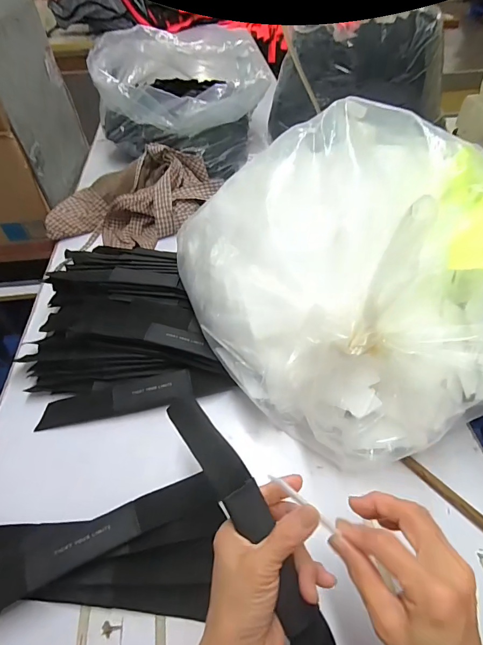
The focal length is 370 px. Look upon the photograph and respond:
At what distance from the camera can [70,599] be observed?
34.7 centimetres

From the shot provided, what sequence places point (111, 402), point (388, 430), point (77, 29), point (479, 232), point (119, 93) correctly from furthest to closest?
point (77, 29) → point (119, 93) → point (111, 402) → point (388, 430) → point (479, 232)

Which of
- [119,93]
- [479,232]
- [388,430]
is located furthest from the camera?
[119,93]

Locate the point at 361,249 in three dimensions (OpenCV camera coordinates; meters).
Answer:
(0.123, -0.075, 0.378)

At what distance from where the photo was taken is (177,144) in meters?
0.844

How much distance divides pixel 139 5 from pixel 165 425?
1.917 meters

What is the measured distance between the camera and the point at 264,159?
42.6 centimetres

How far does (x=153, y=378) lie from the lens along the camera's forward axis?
497mm

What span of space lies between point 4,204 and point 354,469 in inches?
36.50

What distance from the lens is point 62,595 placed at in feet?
1.134

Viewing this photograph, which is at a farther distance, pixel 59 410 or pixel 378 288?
pixel 59 410

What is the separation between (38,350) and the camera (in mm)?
553

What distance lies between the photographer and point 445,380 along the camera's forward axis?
38.9cm

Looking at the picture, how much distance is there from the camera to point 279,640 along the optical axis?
26.0 centimetres

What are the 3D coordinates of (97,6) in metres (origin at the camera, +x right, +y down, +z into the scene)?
(-0.668, -1.460, 1.706)

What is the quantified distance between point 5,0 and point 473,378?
0.939m

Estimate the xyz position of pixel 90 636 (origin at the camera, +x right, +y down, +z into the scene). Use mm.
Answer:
(-140, 290, 340)

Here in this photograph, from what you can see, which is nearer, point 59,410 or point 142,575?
point 142,575

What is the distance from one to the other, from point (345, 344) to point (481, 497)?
0.807ft

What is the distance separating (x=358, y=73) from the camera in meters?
0.765

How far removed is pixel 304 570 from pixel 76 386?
37.5cm

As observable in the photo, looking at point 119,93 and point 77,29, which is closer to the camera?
point 119,93

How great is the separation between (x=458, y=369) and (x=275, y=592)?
0.909ft
